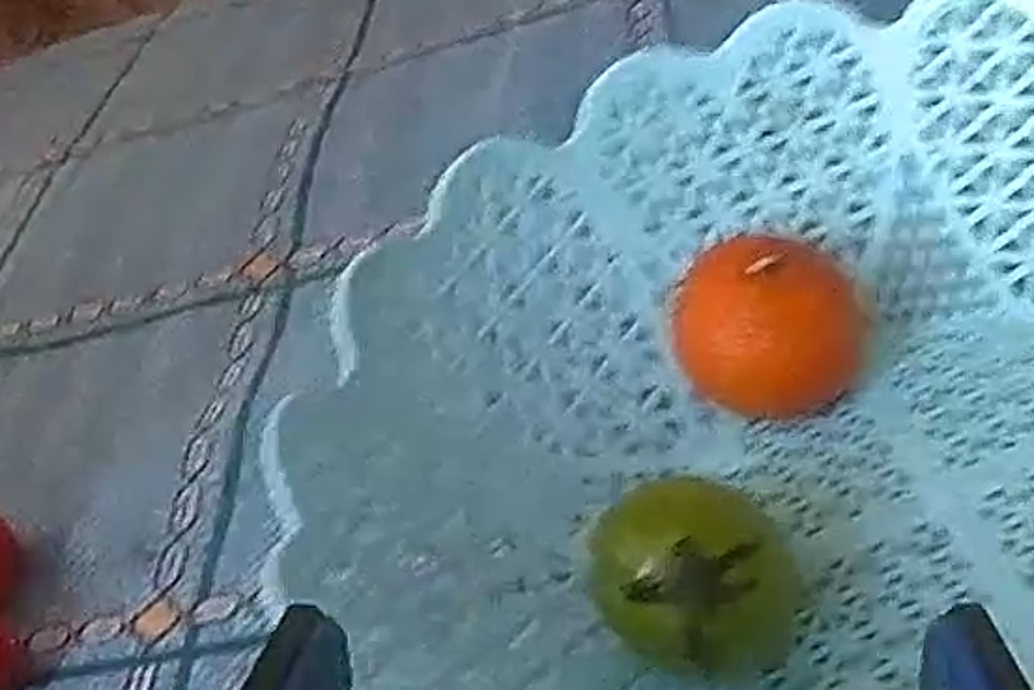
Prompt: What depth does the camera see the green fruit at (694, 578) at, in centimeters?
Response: 17.3

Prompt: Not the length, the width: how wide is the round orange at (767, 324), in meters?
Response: 0.038

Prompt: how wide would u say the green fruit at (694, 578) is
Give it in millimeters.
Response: 33

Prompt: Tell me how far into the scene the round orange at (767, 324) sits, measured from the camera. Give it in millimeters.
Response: 215

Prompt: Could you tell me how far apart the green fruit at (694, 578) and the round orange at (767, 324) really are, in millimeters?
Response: 60

